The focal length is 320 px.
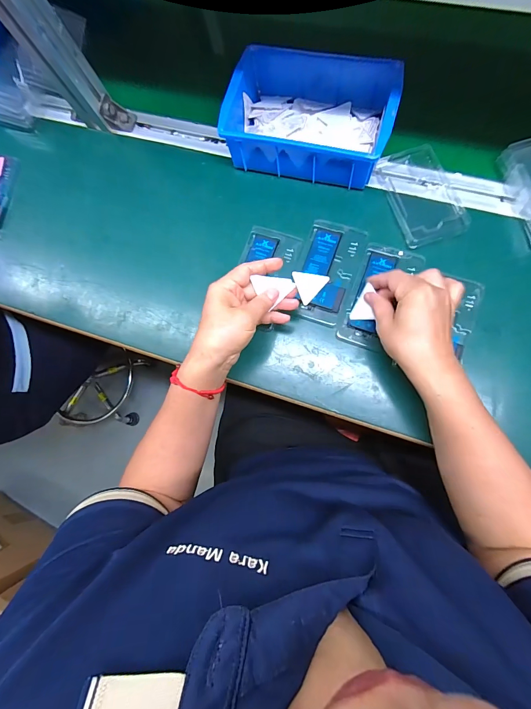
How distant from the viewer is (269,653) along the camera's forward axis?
0.525 ft

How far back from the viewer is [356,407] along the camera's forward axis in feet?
1.288

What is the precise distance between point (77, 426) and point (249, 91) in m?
1.192

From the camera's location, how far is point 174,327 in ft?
1.426

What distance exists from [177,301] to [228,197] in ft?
0.526

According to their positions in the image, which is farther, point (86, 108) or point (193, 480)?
point (86, 108)

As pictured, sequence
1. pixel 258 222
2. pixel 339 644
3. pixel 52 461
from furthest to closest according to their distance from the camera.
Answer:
pixel 52 461 > pixel 258 222 > pixel 339 644

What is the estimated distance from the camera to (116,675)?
0.505 feet

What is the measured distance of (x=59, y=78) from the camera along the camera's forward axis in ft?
1.317

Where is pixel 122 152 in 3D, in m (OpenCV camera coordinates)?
(-0.216, -0.305, 0.488)

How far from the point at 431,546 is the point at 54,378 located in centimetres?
72.1

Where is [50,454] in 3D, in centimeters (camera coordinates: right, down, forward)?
(-79.8, 37.0, 119.7)

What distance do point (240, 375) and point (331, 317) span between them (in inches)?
5.38

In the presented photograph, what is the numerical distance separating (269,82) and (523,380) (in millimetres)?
497

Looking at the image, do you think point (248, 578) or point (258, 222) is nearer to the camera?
point (248, 578)

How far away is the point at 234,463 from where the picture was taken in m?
0.513

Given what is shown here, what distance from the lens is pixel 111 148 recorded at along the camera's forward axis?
49.0cm

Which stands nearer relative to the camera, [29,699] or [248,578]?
[29,699]

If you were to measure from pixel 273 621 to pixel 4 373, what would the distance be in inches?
25.86

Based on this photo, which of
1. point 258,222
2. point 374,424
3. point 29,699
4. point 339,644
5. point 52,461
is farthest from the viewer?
point 52,461

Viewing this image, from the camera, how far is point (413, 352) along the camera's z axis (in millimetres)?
314

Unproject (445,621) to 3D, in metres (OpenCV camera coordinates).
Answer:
(0.106, 0.156, 0.190)

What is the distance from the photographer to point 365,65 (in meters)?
0.394
